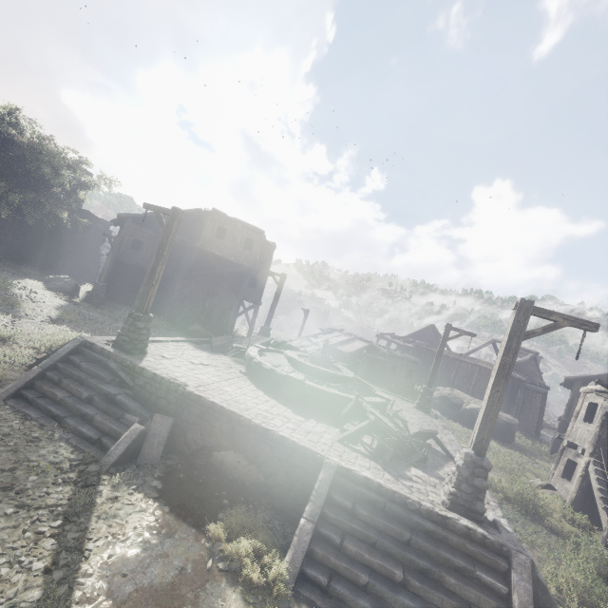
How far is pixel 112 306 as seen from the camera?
2314cm

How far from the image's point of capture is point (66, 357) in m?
8.69

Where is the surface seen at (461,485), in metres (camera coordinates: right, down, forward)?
(3.36, 3.88, 6.49)

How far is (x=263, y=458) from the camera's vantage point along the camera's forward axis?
7.07 meters

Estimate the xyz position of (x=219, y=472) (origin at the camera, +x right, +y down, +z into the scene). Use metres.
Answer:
(-2.11, 4.23, 7.62)

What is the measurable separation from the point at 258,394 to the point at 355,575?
530cm

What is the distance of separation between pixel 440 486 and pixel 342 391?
481cm

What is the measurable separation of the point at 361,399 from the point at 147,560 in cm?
613

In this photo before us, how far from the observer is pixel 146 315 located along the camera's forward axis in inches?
384

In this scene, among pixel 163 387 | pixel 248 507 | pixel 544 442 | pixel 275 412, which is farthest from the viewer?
pixel 544 442

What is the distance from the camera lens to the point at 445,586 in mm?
5273

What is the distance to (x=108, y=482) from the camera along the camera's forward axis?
611 centimetres

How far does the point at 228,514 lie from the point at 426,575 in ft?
12.4

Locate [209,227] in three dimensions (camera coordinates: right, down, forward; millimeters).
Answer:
(-7113, -5754, 22875)

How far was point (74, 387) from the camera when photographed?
312 inches

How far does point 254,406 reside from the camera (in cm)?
856

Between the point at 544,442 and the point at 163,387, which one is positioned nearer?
the point at 163,387

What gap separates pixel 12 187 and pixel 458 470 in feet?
102

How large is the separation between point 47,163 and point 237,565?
27.9 meters

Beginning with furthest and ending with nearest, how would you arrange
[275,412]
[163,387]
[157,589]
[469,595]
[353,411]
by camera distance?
[353,411] → [275,412] → [163,387] → [469,595] → [157,589]

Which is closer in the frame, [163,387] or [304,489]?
[304,489]

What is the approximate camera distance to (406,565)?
5.48 metres

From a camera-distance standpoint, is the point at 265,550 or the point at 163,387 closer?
the point at 265,550
